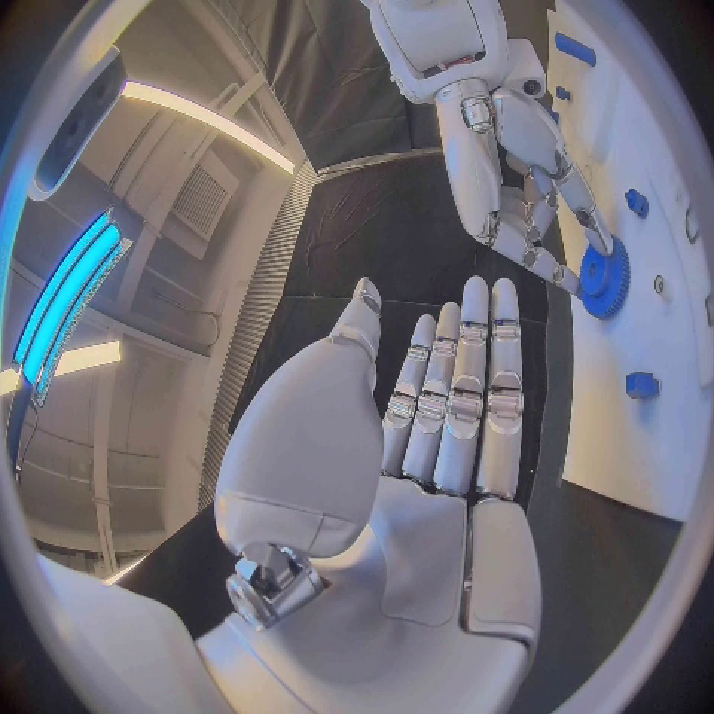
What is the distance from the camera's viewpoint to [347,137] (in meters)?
0.978

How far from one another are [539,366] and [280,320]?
1.270 meters

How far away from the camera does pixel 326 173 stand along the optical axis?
1261mm

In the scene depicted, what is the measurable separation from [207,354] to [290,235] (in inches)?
45.91

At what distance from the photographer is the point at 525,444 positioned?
1.592 ft

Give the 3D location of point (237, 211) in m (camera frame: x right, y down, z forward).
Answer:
(-1.369, -1.326, 1.784)

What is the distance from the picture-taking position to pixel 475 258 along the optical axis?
2.190ft

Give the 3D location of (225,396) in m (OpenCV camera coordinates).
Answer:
(-1.047, 0.226, 1.359)

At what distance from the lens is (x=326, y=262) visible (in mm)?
1060

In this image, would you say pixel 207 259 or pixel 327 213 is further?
pixel 207 259

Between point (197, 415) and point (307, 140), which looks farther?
point (197, 415)

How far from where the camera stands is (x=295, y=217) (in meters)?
1.375

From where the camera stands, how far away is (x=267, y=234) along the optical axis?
5.345 ft

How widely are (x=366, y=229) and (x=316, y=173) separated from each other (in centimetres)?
92.1

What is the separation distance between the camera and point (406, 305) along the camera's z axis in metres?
0.778

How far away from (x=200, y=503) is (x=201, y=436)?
0.509 meters

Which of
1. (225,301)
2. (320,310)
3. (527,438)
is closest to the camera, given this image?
(527,438)

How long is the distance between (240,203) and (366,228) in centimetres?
185.5

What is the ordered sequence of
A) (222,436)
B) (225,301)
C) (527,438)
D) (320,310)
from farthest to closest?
(225,301) > (222,436) > (320,310) > (527,438)

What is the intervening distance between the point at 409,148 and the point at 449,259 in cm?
74.3

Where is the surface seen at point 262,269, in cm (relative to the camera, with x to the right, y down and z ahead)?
(-78.2, -58.1, 145.5)

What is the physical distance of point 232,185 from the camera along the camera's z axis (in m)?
1.730

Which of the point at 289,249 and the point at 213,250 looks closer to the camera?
the point at 289,249
